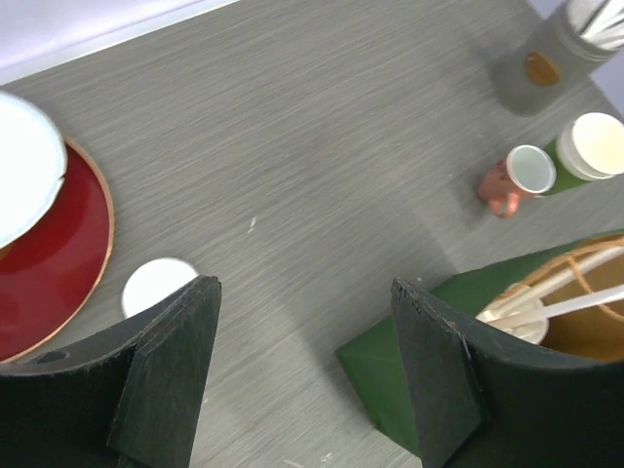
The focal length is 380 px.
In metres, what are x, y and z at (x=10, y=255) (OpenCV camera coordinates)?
(-0.353, 0.023, 0.442)

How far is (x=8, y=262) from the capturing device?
44.0cm

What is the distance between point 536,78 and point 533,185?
18.3 cm

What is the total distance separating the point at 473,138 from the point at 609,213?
10.16 inches

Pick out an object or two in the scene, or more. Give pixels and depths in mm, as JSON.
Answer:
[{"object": "bag", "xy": [374, 363], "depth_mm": 356}]

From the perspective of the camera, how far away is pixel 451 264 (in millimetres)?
544

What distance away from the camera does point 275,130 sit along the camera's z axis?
550 mm

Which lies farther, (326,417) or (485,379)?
(326,417)

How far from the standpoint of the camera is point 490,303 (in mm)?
279

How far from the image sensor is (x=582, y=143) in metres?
0.484

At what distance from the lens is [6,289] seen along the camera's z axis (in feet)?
1.418

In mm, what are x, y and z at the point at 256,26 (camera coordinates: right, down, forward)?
(-87, -326, 592)

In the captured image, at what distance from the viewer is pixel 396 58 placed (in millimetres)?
624

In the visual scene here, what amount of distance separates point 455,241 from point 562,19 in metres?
0.326

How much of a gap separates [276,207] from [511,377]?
469mm

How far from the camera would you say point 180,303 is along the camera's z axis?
0.361 feet

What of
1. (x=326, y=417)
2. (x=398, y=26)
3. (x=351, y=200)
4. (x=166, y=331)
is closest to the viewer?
(x=166, y=331)

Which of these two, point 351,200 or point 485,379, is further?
point 351,200
